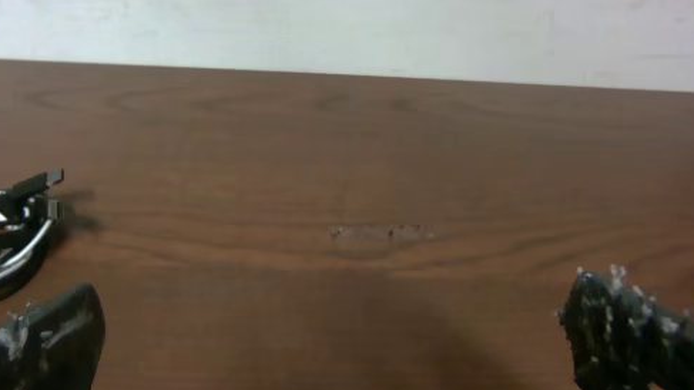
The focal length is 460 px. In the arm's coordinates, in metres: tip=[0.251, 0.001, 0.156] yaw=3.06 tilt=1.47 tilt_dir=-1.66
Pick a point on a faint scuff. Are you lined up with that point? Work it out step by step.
Faint scuff: at (379, 234)
Going straight down, the gripper lands: below the image
Error right in the image: about 0.048 m
Error up in the image: about 0.218 m
Image right, in the arm's axes = (cos(yaw), sin(yaw)) = (cos(3.06), sin(3.06)) = (-0.997, 0.082)
Image up, in the arm's axes = (-sin(yaw), cos(yaw)) = (-0.082, -0.997)
Move = error right * image right + error up * image up = 0.048 * (-0.997, 0.082) + 0.218 * (-0.082, -0.997) = (-0.066, -0.213) m
New position = tip + move = (0.251, 0.001) + (-0.066, -0.213) = (0.185, -0.212) m
Distance to move = sqrt((-0.066)^2 + (-0.213)^2) = 0.223 m
Lined up (within 0.02 m)? 0.223 >= 0.02, so no
